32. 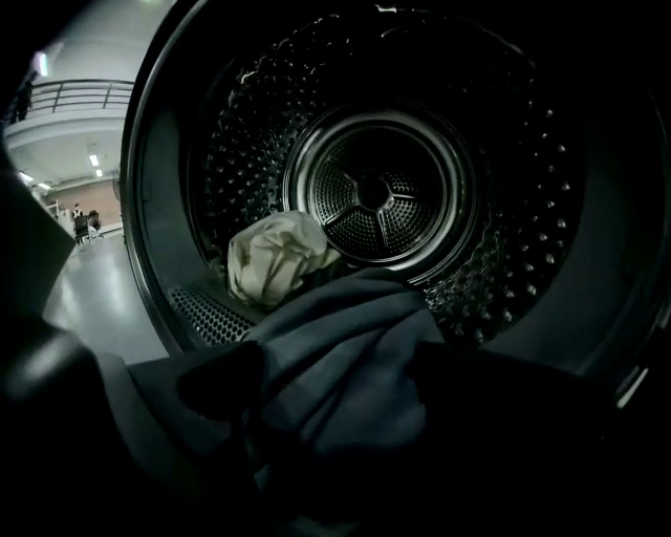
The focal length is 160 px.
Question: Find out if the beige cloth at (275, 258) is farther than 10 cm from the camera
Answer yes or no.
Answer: Yes.

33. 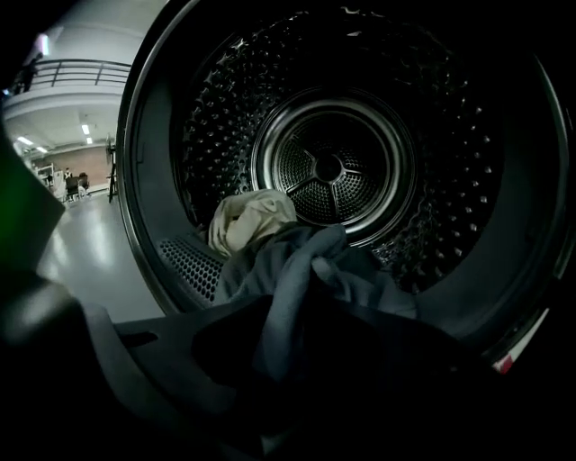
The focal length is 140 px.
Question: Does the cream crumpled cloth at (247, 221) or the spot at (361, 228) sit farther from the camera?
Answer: Of the cream crumpled cloth at (247, 221) and the spot at (361, 228), the more distant from the viewpoint is the spot at (361, 228).

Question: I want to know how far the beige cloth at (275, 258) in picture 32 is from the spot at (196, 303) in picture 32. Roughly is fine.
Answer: Straight-line distance, the beige cloth at (275, 258) in picture 32 to the spot at (196, 303) in picture 32: 11 cm.

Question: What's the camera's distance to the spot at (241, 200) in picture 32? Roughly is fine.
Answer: The spot at (241, 200) in picture 32 is at a depth of 36 cm.

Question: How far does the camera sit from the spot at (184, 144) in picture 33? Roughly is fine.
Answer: From the lens, the spot at (184, 144) in picture 33 is about 25 cm away.

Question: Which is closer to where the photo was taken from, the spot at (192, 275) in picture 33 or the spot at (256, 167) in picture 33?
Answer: In the comparison between the spot at (192, 275) in picture 33 and the spot at (256, 167) in picture 33, the closer to the camera is the spot at (192, 275) in picture 33.

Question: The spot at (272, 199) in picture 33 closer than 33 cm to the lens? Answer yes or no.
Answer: Yes.

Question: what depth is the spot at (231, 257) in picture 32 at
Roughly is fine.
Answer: The spot at (231, 257) in picture 32 sits 23 cm from the camera.

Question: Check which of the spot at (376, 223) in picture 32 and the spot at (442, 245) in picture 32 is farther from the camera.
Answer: Of the spot at (376, 223) in picture 32 and the spot at (442, 245) in picture 32, the more distant from the viewpoint is the spot at (376, 223) in picture 32.

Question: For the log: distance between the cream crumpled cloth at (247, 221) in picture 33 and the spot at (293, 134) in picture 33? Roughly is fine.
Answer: The cream crumpled cloth at (247, 221) in picture 33 and the spot at (293, 134) in picture 33 are 43 cm apart.

